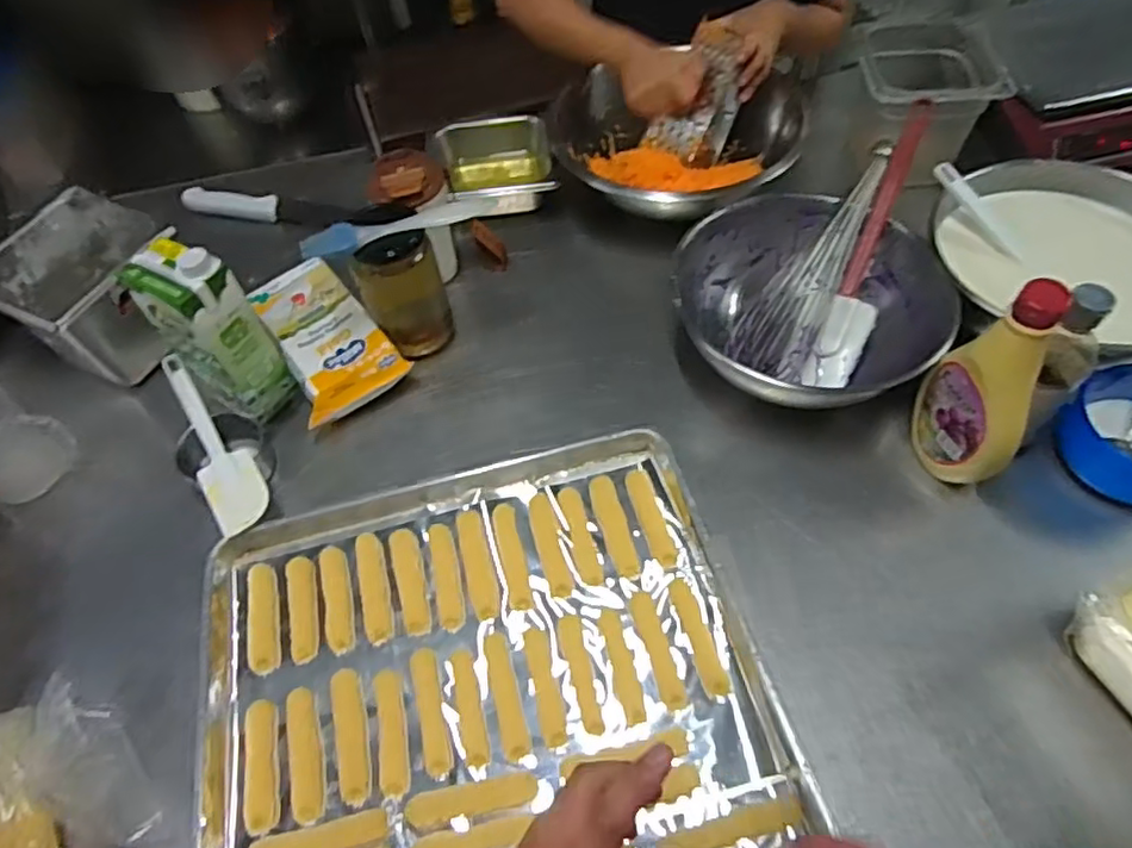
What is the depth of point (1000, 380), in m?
0.606
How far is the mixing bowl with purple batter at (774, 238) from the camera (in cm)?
79.2
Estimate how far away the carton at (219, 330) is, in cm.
75.0
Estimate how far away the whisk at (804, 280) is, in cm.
81.0
